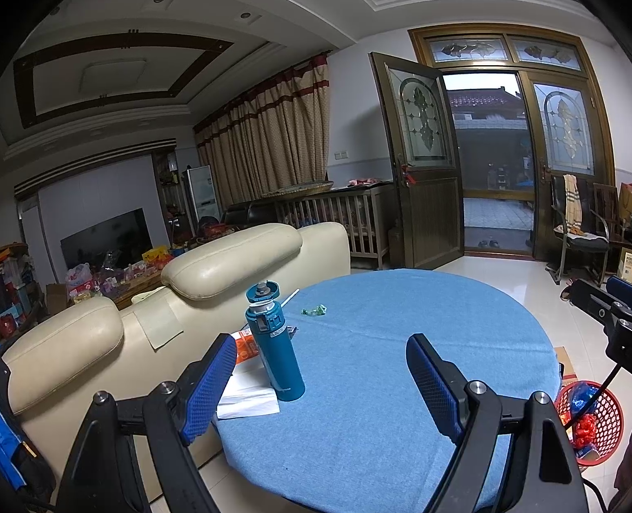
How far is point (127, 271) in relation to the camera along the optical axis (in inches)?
84.44

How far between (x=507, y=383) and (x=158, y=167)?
471.7 centimetres

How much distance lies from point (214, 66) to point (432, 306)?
3.689 metres

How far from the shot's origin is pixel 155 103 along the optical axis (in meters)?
2.835

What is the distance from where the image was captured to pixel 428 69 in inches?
71.07

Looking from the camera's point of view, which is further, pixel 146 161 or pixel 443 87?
pixel 146 161

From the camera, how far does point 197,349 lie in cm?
61.8

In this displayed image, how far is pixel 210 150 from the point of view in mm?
3921

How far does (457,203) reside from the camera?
2.284 meters

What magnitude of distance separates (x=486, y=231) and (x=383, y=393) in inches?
111.80

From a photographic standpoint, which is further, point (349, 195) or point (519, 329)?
point (349, 195)

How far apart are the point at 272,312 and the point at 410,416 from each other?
29.7 centimetres

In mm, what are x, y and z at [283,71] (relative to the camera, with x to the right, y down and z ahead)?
(-458, -2597, 2798)

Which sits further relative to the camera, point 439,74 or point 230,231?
point 230,231

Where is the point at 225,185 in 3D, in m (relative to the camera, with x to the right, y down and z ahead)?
(-1.546, -1.232, 3.991)

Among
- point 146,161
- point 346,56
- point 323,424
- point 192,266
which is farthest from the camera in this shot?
point 146,161

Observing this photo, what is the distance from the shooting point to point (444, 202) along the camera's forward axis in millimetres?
2189

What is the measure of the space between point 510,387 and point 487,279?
1.996 m

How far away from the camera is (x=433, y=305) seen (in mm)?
664

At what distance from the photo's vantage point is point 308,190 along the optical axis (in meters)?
2.515

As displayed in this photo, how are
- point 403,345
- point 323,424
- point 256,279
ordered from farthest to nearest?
point 256,279
point 403,345
point 323,424

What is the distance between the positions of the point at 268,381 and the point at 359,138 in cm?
285.6

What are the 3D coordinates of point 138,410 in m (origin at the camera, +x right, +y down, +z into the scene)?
(-0.063, 0.053, 0.059)
